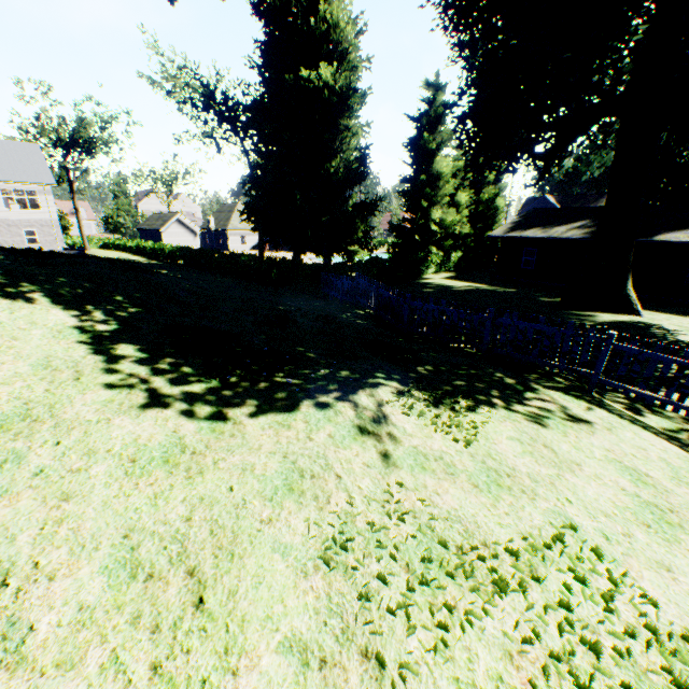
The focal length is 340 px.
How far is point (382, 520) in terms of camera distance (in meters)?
3.34

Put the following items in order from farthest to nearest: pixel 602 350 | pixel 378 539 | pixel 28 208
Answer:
pixel 28 208
pixel 602 350
pixel 378 539

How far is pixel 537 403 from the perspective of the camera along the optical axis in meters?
6.50

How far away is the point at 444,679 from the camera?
2.23m

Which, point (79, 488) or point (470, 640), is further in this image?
point (79, 488)

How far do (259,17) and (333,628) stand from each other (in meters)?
40.8

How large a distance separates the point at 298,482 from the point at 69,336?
209 inches

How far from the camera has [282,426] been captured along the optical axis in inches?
179

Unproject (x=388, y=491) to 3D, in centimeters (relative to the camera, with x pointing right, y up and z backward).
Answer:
(47, -158, -371)

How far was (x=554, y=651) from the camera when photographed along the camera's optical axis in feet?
8.01

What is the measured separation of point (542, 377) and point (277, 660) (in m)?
7.63

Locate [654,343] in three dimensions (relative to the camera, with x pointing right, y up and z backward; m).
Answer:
(12.00, 0.02, -13.36)

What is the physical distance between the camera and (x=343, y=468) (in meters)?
3.88

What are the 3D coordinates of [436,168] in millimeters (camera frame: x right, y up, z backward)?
(8312, 15895, -31109)

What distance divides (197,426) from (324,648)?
2848 mm

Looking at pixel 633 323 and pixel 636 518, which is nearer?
pixel 636 518

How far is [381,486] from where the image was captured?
3.78 metres

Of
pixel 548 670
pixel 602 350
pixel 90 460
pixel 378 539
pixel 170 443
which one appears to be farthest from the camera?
pixel 602 350

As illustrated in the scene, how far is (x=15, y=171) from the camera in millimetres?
34406

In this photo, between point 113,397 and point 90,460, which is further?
point 113,397

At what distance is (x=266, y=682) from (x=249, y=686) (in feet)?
0.34

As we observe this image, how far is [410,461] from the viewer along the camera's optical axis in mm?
4246

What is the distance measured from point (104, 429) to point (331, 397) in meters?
2.93
